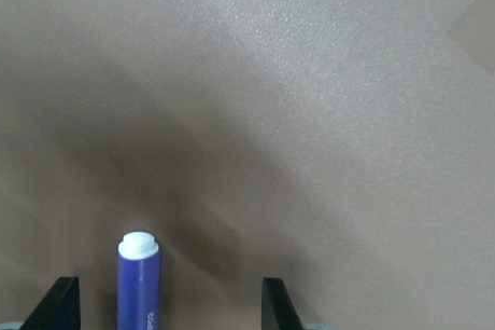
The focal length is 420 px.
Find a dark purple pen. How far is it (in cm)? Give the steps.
Location: (139, 317)
Opposite edges: (117, 311), (158, 312)
Apparent size = √((158 − 117)² + (312 − 311)²) = 41 px
Real size ≈ 1.5 cm
Depth = focal length × real size / apparent size = 420 × 1.5 / 41 = 15.4 cm
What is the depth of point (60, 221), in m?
0.159
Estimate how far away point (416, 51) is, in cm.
14.4
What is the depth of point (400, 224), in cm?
15.5
